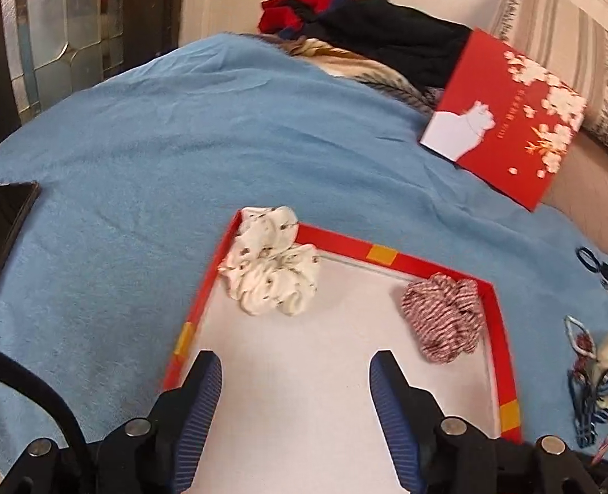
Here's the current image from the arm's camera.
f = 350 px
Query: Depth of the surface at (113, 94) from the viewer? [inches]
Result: The depth is 17.4 inches.
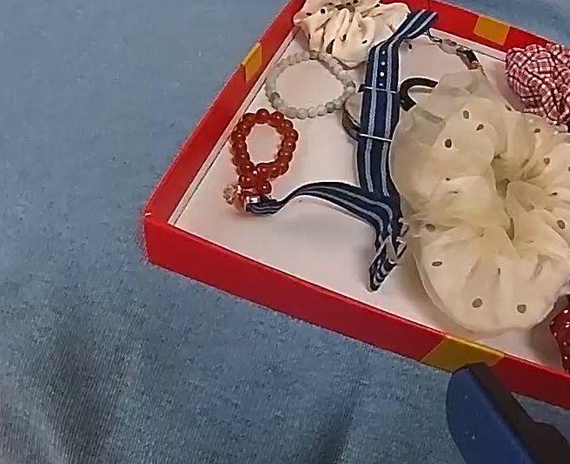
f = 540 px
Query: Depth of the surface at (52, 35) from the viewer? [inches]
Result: The depth is 12.6 inches.
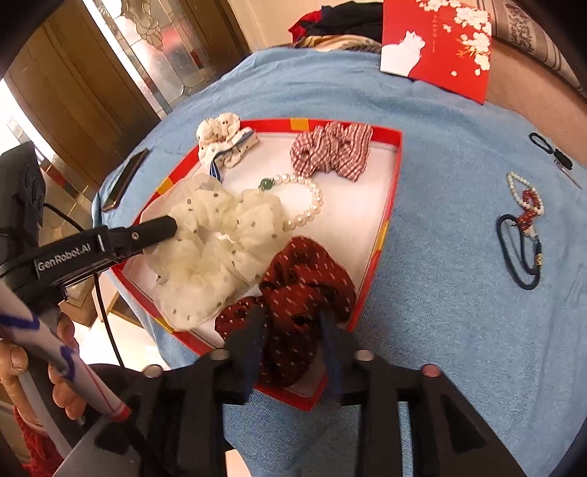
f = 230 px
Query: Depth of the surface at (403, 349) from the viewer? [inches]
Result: The depth is 5.2 inches.
